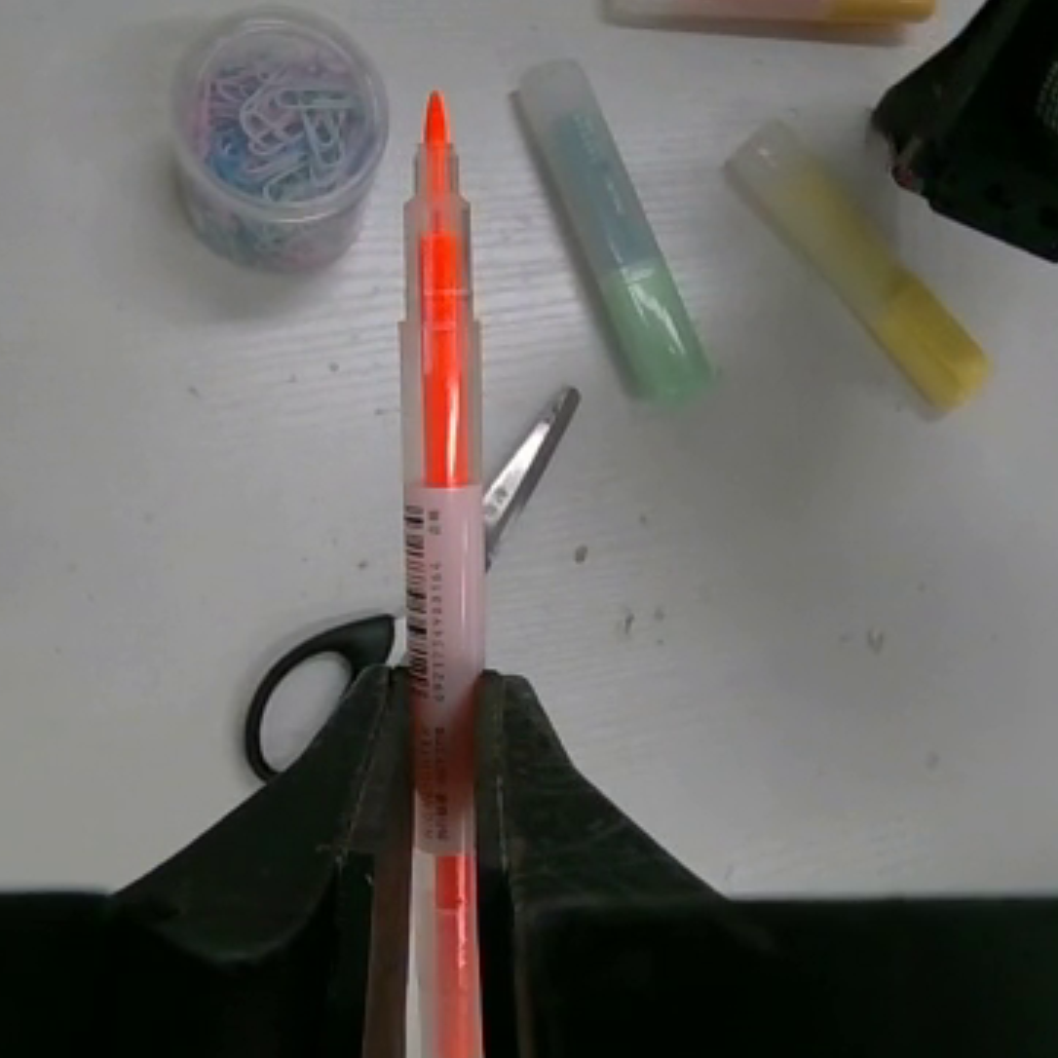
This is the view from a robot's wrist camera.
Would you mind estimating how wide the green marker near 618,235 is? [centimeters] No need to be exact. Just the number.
3
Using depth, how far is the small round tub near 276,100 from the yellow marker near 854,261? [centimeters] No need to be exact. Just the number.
20
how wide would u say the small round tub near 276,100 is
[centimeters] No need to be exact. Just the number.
6
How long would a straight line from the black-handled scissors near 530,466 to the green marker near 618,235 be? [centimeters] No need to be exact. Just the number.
8
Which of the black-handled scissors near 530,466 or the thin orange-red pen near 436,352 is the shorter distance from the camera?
thin orange-red pen
